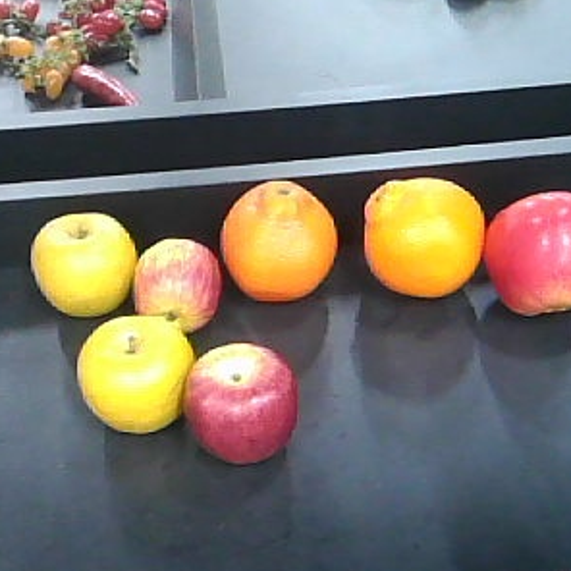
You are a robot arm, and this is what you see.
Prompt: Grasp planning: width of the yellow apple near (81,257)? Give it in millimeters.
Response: approx. 76 millimeters

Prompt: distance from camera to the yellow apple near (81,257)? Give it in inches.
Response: approx. 27.7 inches

